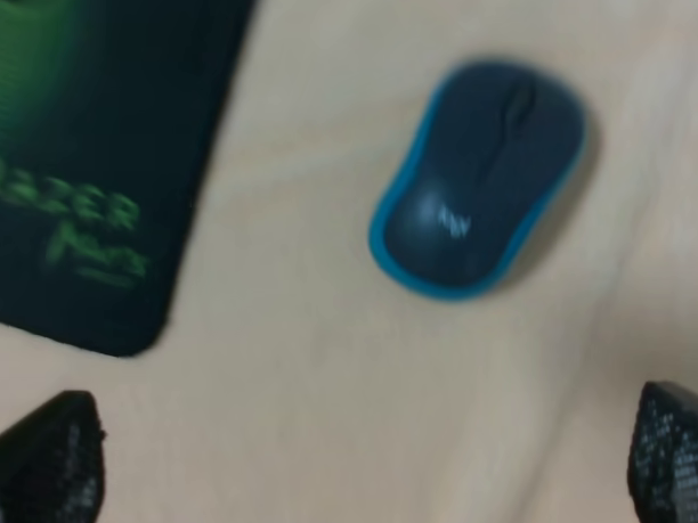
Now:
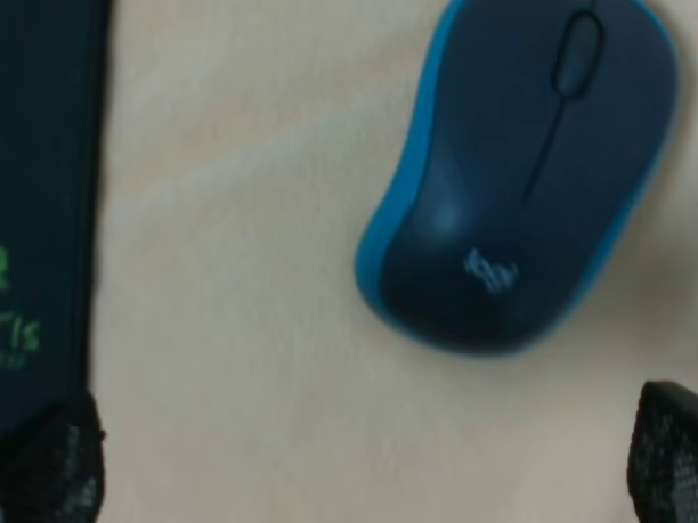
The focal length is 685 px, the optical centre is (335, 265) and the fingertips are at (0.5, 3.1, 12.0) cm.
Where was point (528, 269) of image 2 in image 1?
[478, 226]
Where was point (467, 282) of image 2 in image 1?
[438, 228]
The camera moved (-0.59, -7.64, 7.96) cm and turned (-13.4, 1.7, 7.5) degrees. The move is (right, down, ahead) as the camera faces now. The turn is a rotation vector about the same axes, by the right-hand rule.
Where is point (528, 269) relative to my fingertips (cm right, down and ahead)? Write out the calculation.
In image 1: (478, 226)
Lens distortion: small
With the camera's turn undone = (478, 226) rotated by (13.4, -1.7, -7.5) degrees = (446, 43)
Parallax in y = 43 - 269 = -226 px
Pixels from centre = 43 - 265 = -222 px
Depth = (focal length · move down - pixels from centre · move ahead) / parallax = (685 · (-7.64) - (-222) · 7.96) / (-226) = (-5233.4 - (-1767.12)) / (-226) = -3466.28 / (-226) = 15.3 cm
Right of the camera = (x - centre x) · depth / focal length = (528 - 335) · 15.3 / 685 = 4.3 cm
Down from the camera = (y - centre y) · depth / focal length = (269 - 265) · 15.3 / 685 = 0.1 cm
From the fingertips = (right, down, depth) - fingertips = (4.3, 0.1, 15.3) - (0.5, 3.1, 12.0) = (3.8, -3.0, 3.3) cm
Would closing now pinch that exact spot? no
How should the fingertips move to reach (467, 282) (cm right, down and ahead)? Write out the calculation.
In image 1: (438, 228)
Lens distortion: small
With the camera's turn undone = (438, 228) rotated by (13.4, -1.7, -7.5) degrees = (405, 51)
Parallax in y = 51 - 282 = -231 px
Pixels from centre = 51 - 265 = -214 px
Depth = (focal length · move down - pixels from centre · move ahead) / parallax = (685 · (-7.64) - (-214) · 7.96) / (-231) = (-5233.4 - (-1703.44)) / (-231) = -3529.96 / (-231) = 15.3 cm
Right of the camera = (x - centre x) · depth / focal length = (467 - 335) · 15.3 / 685 = 2.9 cm
Down from the camera = (y - centre y) · depth / focal length = (282 - 265) · 15.3 / 685 = 0.4 cm
From the fingertips = (right, down, depth) - fingertips = (2.9, 0.4, 15.3) - (0.5, 3.1, 12.0) = (2.4, -2.7, 3.3) cm
Would closing now pinch that exact spot? no
